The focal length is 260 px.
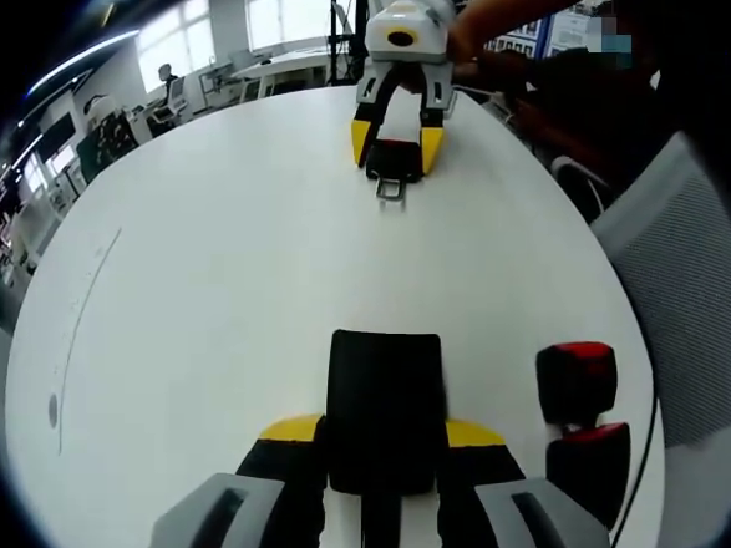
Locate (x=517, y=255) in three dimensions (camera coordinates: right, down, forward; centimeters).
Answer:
(11.7, -1.6, 18.0)

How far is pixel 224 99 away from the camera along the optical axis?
3139 mm

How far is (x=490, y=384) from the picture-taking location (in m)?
0.126

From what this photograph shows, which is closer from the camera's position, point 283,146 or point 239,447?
point 239,447

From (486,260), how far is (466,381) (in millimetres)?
91

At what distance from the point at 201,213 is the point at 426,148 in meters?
0.230

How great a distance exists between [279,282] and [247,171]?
177mm

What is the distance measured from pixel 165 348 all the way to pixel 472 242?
242mm

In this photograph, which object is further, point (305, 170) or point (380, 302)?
point (305, 170)

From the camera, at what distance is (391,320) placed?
6.00 inches

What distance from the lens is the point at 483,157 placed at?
0.892 feet

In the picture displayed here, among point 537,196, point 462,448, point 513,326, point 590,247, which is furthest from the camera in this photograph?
point 537,196

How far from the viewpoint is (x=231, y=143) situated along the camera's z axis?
0.332 metres

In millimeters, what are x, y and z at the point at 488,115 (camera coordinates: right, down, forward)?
(218, -296, 381)

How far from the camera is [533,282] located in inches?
6.51

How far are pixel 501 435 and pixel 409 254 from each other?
0.130m

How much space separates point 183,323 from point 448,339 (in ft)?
0.591

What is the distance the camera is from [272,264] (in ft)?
0.595

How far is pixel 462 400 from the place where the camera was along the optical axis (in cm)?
12.2

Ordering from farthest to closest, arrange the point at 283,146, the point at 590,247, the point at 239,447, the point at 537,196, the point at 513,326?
the point at 283,146 > the point at 537,196 > the point at 590,247 > the point at 513,326 > the point at 239,447

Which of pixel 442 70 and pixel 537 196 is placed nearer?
pixel 442 70

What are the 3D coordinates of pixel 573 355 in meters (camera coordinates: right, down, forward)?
(0.109, 0.041, 0.102)

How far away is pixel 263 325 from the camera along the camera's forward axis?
0.153 meters
